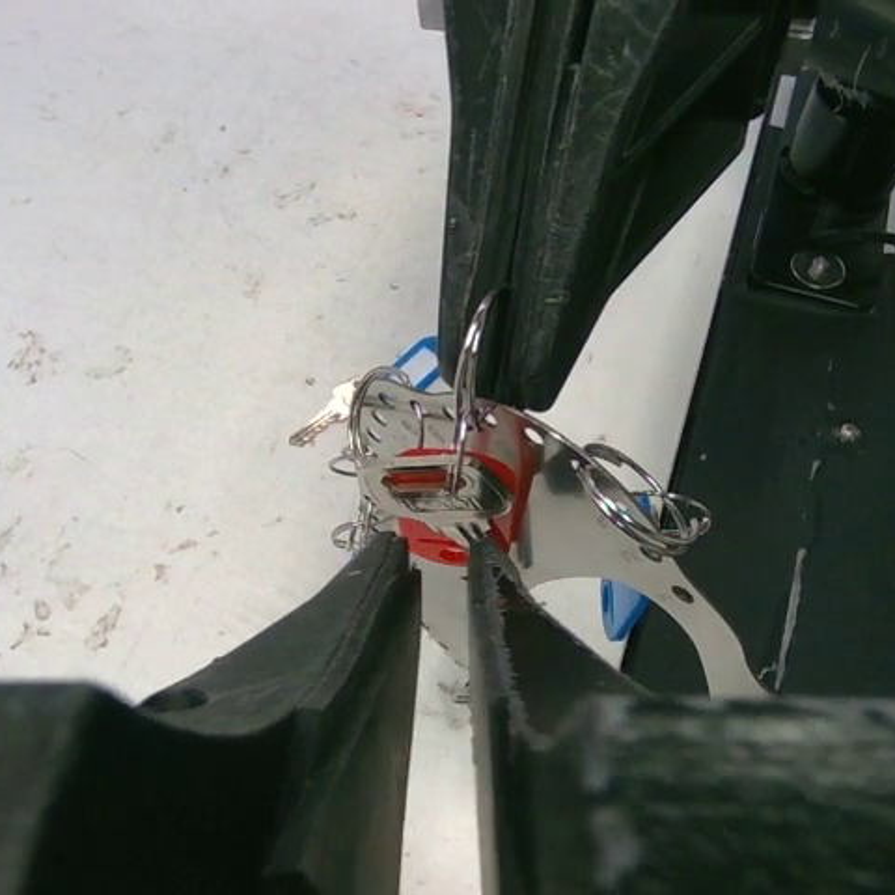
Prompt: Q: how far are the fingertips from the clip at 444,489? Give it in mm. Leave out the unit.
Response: 12

